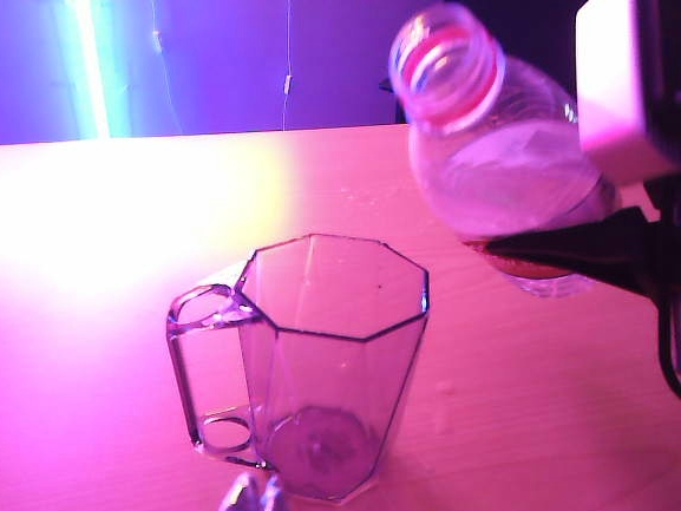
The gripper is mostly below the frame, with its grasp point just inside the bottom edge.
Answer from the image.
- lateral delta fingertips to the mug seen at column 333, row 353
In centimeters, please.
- Right by 1.5 centimeters
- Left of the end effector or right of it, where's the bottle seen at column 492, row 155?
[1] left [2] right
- [2]
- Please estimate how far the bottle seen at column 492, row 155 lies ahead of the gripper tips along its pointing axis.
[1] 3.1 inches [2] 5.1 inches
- [2]
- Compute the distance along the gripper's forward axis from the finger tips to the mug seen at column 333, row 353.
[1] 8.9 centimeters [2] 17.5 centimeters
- [1]
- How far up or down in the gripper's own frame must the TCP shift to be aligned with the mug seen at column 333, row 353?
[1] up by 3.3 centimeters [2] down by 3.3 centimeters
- [2]
